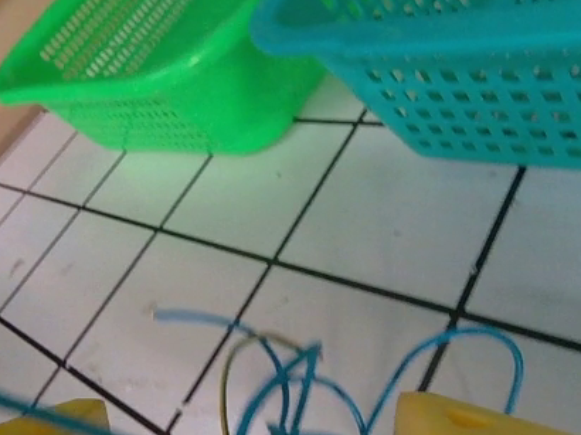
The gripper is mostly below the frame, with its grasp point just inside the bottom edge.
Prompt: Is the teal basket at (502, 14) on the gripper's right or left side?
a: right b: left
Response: a: right

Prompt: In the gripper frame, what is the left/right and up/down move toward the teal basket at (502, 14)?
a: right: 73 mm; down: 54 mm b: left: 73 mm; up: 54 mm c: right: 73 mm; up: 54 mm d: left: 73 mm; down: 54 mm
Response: c: right: 73 mm; up: 54 mm

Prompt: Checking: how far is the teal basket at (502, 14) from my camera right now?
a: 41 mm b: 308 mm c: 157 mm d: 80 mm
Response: c: 157 mm

